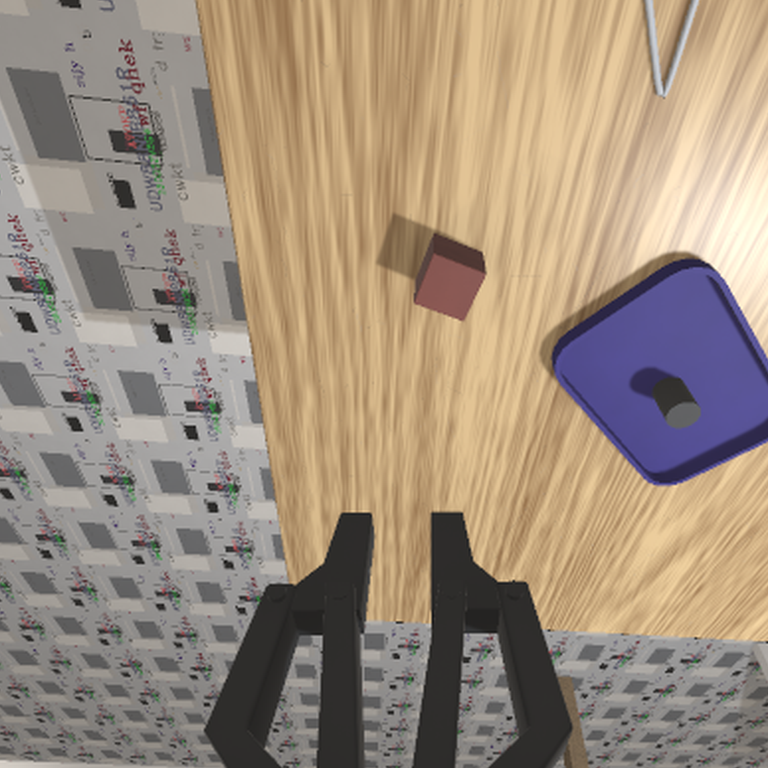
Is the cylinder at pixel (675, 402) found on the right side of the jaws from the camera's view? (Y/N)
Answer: Y
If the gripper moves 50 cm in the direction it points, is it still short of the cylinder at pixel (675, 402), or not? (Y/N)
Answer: N
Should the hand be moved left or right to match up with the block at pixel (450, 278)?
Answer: right
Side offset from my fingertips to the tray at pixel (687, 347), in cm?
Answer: right 22.5
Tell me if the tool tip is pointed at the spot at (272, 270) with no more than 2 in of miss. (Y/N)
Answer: N
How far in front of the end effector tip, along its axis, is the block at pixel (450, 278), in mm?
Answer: 243
